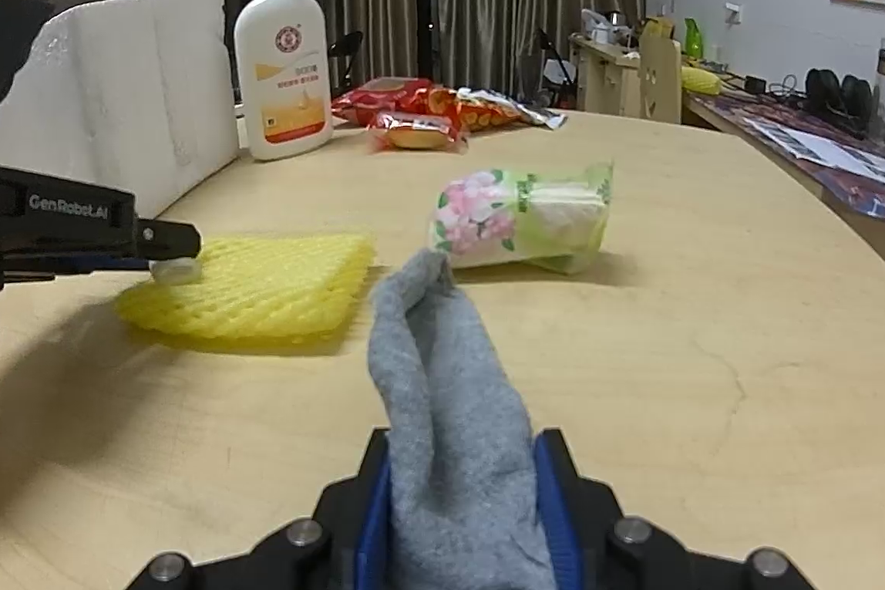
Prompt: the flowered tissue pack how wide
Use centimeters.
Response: 3.8 cm.

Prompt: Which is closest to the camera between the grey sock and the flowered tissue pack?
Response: The grey sock.

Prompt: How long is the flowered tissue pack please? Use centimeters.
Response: 7.2 cm.

